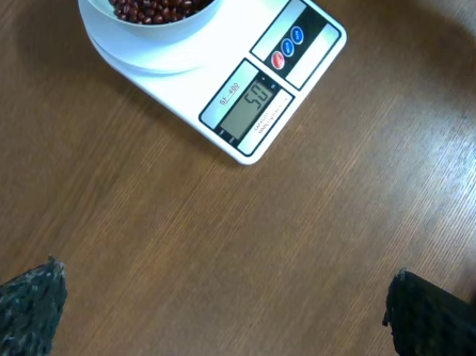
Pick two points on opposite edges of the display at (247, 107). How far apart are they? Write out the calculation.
Actual size ≈ 5.1 cm
Edges: (228, 133), (264, 86)
Apparent size = sqrt((264 - 228)^2 + (133 - 86)^2) = 59 px
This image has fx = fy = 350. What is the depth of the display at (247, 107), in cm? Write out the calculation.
Distance from the camera = focal length * actual size / apparent size = 350 * 5.1 / 59 = 30.3 cm
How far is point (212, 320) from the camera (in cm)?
29.0
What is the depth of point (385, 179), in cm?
30.6
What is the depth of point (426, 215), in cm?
30.2
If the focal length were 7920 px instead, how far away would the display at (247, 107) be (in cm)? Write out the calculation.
Distance from the camera = focal length * actual size / apparent size = 7920 * 5.1 / 59 = 684.6 cm
